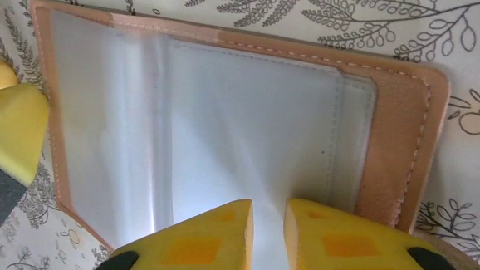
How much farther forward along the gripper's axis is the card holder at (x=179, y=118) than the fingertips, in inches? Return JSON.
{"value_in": 1.0}
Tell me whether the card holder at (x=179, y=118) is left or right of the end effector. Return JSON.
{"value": "left"}
